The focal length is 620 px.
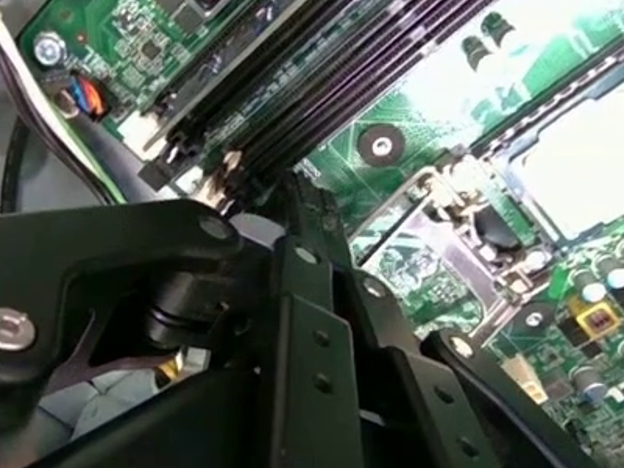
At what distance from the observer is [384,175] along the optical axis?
16.7cm

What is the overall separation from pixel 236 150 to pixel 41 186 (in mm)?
64

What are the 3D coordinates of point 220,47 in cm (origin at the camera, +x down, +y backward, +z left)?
(-4.1, -13.5, 2.0)

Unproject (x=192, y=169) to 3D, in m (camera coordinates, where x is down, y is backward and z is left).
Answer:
(-0.016, -0.150, 0.029)

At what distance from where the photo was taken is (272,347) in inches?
3.47

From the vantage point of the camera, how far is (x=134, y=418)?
71 millimetres

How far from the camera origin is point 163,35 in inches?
5.73

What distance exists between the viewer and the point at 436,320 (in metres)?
0.192

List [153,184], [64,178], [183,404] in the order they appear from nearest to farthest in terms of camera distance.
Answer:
[183,404], [153,184], [64,178]

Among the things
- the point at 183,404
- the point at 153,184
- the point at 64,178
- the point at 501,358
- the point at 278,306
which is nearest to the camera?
the point at 183,404

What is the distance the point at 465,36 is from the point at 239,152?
0.060 metres

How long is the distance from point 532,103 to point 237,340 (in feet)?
0.321

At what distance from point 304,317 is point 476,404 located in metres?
0.039

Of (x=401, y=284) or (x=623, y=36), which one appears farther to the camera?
(x=401, y=284)

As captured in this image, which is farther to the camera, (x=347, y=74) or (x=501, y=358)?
(x=501, y=358)

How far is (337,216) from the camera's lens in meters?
0.152

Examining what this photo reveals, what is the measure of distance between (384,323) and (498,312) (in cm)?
7.7

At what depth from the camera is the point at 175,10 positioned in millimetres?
142

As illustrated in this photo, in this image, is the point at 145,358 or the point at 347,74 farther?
the point at 347,74

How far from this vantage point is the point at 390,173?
167 millimetres

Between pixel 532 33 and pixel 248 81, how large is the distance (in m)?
0.067

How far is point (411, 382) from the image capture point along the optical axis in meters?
0.095

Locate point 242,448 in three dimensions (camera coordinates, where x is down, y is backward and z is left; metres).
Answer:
(0.026, -0.075, 0.009)
